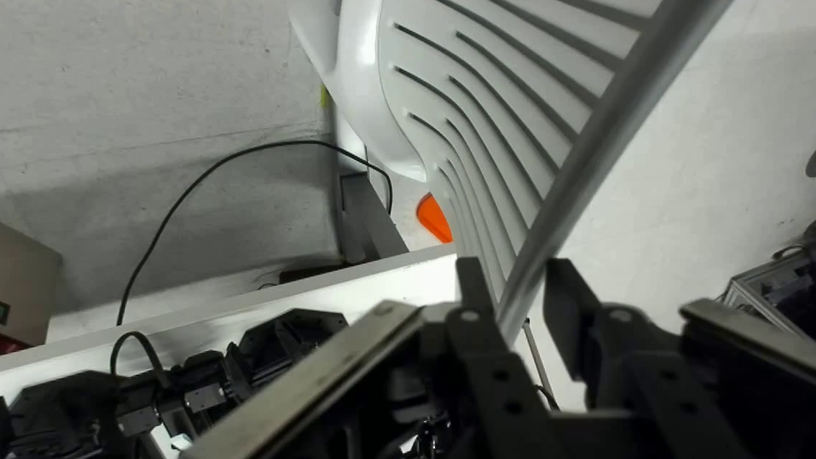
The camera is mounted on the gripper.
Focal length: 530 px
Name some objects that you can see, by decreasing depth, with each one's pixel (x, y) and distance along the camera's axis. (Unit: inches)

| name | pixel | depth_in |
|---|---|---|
| gray metal frame | [743, 288] | 92.8 |
| orange plastic object | [430, 215] | 57.8 |
| gray metal frame | [368, 233] | 41.8 |

